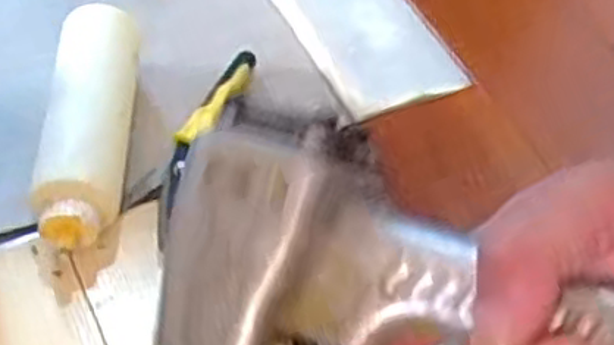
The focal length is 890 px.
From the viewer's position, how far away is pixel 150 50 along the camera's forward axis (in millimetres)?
730

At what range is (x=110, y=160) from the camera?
60.0 cm

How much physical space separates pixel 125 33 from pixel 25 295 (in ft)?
0.696

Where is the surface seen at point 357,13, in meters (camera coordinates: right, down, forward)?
(0.039, -0.131, 0.765)

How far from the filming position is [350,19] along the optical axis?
2.502 feet

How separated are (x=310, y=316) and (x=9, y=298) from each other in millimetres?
340

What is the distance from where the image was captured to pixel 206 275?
0.314 metres

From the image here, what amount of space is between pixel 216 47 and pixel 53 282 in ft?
0.876

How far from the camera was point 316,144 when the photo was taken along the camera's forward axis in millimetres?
311

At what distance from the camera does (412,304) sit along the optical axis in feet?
1.020

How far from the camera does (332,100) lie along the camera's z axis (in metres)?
0.720

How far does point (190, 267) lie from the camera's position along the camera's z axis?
1.041 feet

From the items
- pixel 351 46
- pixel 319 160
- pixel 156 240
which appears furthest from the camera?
pixel 351 46

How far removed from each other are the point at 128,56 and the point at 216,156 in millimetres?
368

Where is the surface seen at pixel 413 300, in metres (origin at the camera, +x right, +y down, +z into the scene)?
(0.035, 0.043, 0.310)

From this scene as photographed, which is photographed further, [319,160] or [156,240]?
[156,240]

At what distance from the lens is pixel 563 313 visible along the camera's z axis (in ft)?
0.947

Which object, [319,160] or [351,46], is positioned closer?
[319,160]

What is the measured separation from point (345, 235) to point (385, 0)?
1.601ft

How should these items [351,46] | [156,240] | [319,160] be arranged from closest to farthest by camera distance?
[319,160] < [156,240] < [351,46]

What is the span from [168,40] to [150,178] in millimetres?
151

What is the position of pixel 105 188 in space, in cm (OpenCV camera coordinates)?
(-13.5, 1.1, 58.9)
